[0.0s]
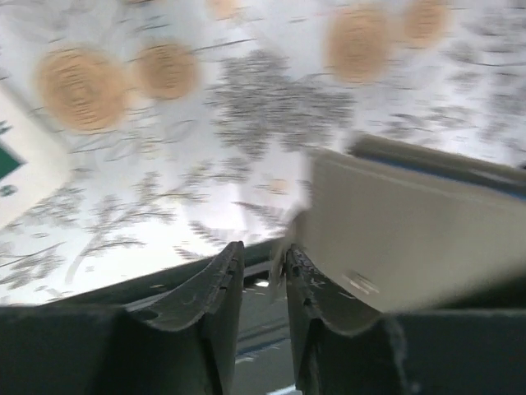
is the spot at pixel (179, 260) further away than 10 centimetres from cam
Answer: yes
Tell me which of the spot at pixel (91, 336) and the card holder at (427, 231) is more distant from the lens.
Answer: the card holder at (427, 231)
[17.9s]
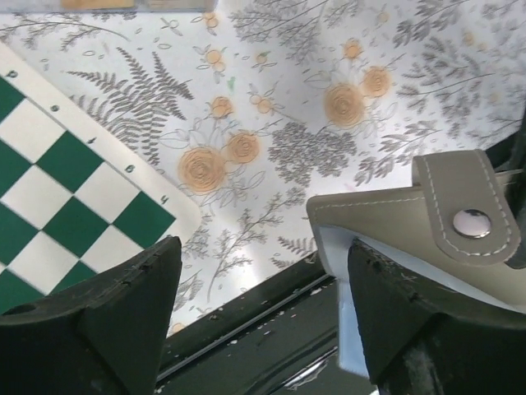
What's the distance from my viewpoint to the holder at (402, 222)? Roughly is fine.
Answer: 13 centimetres
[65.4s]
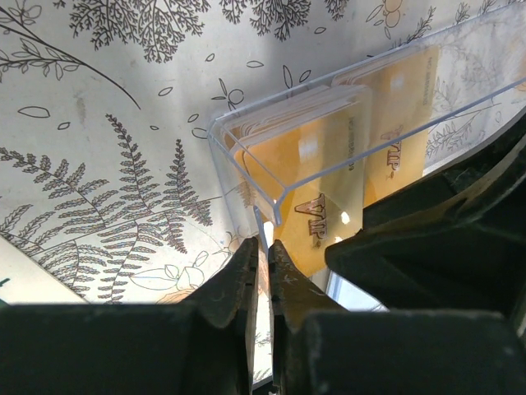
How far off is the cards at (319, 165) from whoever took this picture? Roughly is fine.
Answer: 15 centimetres
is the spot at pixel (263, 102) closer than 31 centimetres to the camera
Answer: yes
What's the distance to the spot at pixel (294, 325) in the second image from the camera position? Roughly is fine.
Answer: 33 centimetres
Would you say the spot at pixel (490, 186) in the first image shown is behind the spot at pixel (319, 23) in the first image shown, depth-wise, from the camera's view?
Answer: no
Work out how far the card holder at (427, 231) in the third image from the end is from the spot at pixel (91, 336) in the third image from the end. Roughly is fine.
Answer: 10 centimetres
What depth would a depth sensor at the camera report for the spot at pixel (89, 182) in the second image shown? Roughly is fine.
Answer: 29 centimetres
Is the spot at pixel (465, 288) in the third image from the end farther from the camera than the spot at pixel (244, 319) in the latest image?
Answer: yes
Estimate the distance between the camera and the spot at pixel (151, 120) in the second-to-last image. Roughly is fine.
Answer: 30 centimetres
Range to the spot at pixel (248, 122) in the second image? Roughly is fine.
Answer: 32 centimetres
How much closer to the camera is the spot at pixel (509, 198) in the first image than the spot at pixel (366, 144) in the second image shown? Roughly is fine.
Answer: 25 centimetres
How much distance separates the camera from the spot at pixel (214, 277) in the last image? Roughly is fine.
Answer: 10 centimetres
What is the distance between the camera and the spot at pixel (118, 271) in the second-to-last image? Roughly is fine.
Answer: 10 centimetres
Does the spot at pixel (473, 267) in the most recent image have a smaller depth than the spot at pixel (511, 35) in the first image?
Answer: yes
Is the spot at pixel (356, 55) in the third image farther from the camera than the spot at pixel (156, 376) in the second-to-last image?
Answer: yes
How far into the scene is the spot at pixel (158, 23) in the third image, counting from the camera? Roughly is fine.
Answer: 12 centimetres
